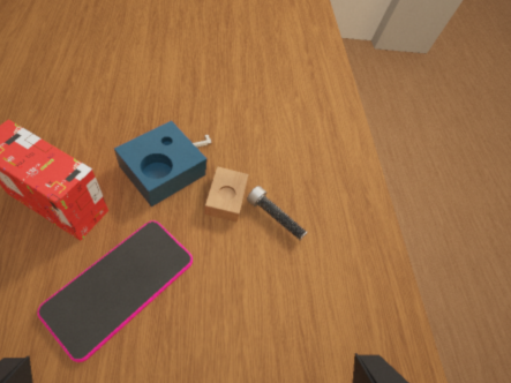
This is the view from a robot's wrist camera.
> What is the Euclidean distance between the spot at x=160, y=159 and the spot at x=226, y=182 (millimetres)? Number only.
88
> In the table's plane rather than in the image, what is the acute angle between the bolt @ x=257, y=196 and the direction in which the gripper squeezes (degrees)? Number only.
44
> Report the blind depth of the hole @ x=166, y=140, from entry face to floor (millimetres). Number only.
9
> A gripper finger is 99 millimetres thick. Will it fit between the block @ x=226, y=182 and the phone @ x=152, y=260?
no
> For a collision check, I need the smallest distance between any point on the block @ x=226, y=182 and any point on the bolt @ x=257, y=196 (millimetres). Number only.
5
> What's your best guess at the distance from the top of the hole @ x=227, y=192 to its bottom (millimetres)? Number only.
5
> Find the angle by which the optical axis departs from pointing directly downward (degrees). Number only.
34
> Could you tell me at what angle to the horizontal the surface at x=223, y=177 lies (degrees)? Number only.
0
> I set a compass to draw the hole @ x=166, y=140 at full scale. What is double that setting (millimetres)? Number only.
15
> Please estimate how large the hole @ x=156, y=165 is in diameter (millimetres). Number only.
38
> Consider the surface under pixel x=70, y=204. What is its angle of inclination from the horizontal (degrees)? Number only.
90
